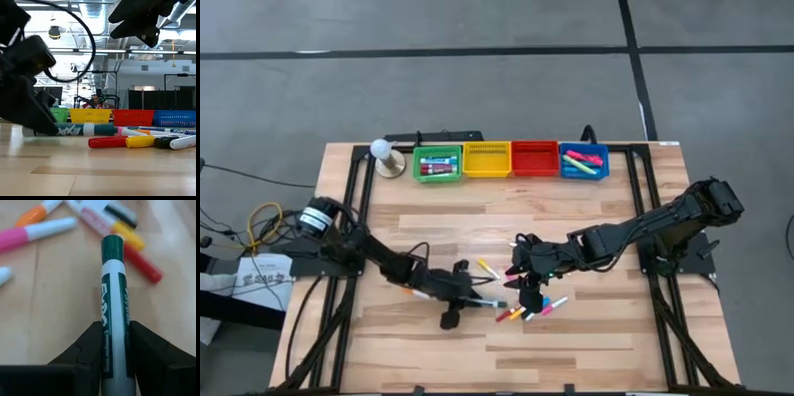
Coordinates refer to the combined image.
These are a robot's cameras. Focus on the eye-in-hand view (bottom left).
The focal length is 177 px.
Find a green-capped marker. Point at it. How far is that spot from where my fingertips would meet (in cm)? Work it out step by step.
Where the fingertips would meet: at (117, 330), depth: about 11.0 cm
Green-capped marker: at (115, 303), depth: about 10.2 cm
Ahead = object depth - fingertip depth = 10.2 - 11.0 = -0.8 cm
Right of the fingertips: about -0.2 cm
Down from the fingertips: about -1.7 cm
Straight-line distance = sqrt(ahead^2 + right^2 + down^2) = sqrt((-0.8)^2 + (-0.2)^2 + (-1.7)^2) = 1.9 cm
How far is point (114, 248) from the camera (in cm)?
12.3
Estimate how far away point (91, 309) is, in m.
0.127
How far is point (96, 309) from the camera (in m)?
0.128
